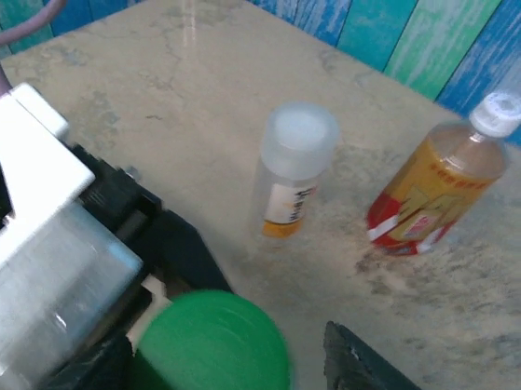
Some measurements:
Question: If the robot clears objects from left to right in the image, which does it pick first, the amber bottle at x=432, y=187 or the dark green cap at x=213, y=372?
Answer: The dark green cap.

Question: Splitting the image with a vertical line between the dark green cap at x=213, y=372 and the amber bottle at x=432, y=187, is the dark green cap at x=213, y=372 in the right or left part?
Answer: Left.

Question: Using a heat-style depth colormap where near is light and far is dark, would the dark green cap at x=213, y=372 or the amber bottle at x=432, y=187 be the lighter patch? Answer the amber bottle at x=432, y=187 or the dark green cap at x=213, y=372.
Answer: The dark green cap.

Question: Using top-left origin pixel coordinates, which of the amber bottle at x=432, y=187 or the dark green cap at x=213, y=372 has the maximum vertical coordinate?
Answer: The dark green cap.

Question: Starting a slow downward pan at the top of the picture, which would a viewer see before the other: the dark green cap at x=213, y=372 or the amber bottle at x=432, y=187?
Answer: The amber bottle.

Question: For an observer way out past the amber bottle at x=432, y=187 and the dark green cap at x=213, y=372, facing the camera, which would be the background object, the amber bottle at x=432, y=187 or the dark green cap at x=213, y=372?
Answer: The dark green cap.

